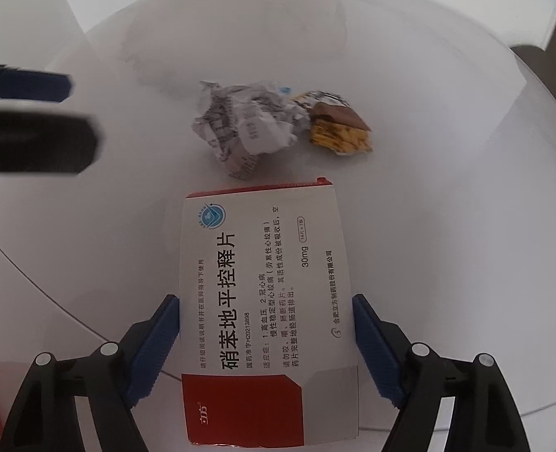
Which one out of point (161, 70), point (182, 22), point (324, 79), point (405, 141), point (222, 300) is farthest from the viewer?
point (182, 22)

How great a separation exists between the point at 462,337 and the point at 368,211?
10.7 cm

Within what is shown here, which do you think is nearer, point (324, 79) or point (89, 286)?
point (89, 286)

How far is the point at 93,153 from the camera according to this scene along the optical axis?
0.204ft

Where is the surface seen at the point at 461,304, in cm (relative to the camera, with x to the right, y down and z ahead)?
(12.0, 4.9, 12.8)

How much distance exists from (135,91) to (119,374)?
270 millimetres

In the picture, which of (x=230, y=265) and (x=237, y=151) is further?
(x=237, y=151)

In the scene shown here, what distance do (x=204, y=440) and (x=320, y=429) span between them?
55 millimetres

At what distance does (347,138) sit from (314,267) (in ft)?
0.304

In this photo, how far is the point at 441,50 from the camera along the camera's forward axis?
0.245 metres

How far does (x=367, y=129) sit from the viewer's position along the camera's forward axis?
170 mm

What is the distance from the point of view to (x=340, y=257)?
12.1cm

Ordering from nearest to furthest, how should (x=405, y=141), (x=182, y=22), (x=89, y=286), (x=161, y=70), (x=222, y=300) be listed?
(x=222, y=300), (x=89, y=286), (x=405, y=141), (x=161, y=70), (x=182, y=22)

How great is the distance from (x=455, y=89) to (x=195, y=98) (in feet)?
0.926

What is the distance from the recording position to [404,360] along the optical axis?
6.9cm

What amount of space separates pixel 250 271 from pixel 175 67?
24.8 cm

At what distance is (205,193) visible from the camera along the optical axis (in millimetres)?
139

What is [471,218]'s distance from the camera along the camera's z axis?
0.149 meters

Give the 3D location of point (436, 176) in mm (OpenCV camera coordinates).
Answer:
(120, -38, 162)

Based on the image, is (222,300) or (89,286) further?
(89,286)

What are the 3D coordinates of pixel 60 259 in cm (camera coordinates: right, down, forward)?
(-17.4, 2.6, 14.7)

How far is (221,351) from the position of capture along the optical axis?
10.5 centimetres

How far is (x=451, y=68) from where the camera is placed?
0.226m
